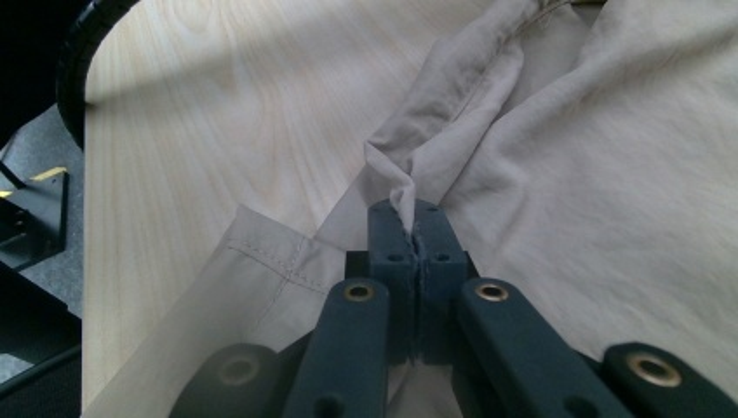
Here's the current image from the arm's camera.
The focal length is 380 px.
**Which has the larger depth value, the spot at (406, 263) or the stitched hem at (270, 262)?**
My answer is the stitched hem at (270, 262).

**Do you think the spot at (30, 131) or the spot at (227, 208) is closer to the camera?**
The spot at (227, 208) is closer to the camera.

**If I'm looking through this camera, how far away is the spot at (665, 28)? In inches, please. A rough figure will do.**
5 inches from the camera.

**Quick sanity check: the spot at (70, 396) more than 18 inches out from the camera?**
nope

